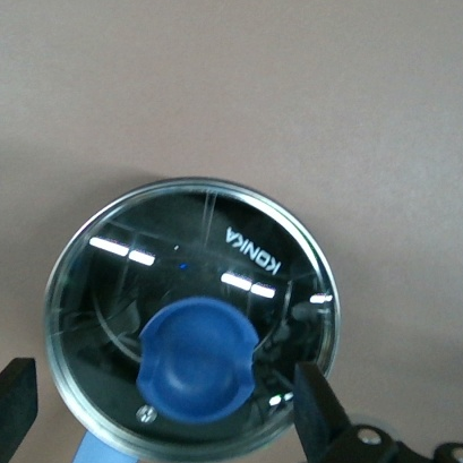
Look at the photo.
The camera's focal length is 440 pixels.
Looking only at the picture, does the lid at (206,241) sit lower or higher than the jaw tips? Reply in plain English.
In the picture, the lid at (206,241) appears higher than the jaw tips.

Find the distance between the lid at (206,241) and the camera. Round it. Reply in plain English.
Roughly 0.27m from the viewpoint.

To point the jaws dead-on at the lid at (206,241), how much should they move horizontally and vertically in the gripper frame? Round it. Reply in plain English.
Go 0.02m to the right and 0.04m up.

